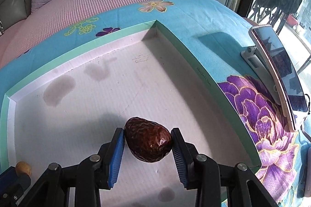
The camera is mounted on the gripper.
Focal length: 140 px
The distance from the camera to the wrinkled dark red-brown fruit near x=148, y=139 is 101 millimetres.
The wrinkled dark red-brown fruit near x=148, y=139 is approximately 40 millimetres in width.
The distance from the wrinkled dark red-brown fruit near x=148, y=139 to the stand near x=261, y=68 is 212 millimetres.
